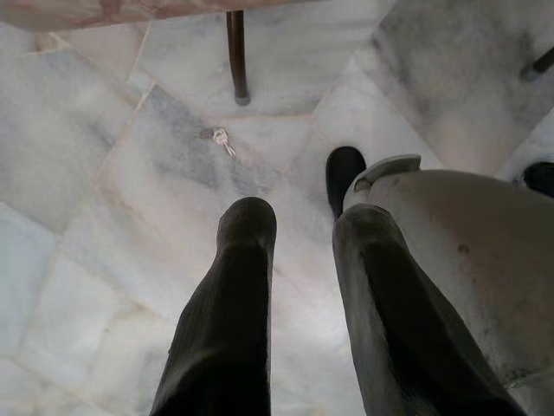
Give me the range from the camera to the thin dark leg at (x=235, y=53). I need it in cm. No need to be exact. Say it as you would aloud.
Forty-seven centimetres
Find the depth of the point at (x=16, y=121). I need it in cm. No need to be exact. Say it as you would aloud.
Sixty-one centimetres
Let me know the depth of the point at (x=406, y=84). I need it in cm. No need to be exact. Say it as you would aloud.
Fifty-eight centimetres
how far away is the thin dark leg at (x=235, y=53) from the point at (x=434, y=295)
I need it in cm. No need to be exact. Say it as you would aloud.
Forty-six centimetres
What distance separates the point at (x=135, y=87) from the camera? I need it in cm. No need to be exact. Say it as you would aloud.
Fifty-nine centimetres
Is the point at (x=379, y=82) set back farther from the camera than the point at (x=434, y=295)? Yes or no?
Yes
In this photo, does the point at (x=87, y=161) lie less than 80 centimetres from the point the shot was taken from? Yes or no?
Yes
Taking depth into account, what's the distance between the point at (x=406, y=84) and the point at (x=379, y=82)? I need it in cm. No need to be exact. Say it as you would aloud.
Four centimetres
